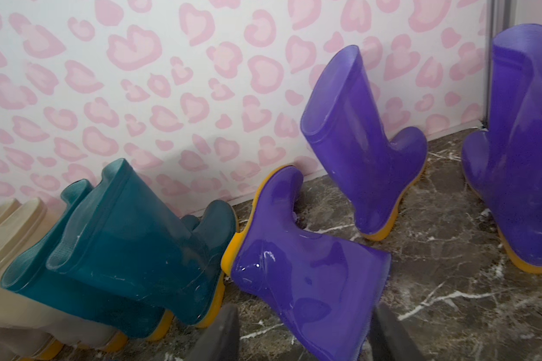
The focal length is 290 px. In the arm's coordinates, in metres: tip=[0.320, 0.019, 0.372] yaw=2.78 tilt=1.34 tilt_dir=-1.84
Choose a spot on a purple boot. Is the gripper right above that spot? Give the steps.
Purple boot: at (307, 280)
Spot straight below the gripper: below the image
Offset right in the image ≈ -0.120 m
Offset up in the image ≈ 0.188 m
Image right, in the arm's axes = (cos(yaw), sin(yaw)) = (cos(2.78), sin(2.78)) = (-0.935, 0.354)
Image up, in the arm's axes = (-sin(yaw), cos(yaw)) = (-0.354, -0.935)
Move = offset right × image right + offset up × image up = -0.120 × (-0.935, 0.354) + 0.188 × (-0.354, -0.935) = (0.046, -0.218) m
Target = tip + move = (0.320, 0.019) + (0.046, -0.218) = (0.366, -0.199) m
Length of the move = √(0.046² + (-0.218)²) = 0.223 m
Lined up (within 0.02 m)? 0.223 ≥ 0.02, so no
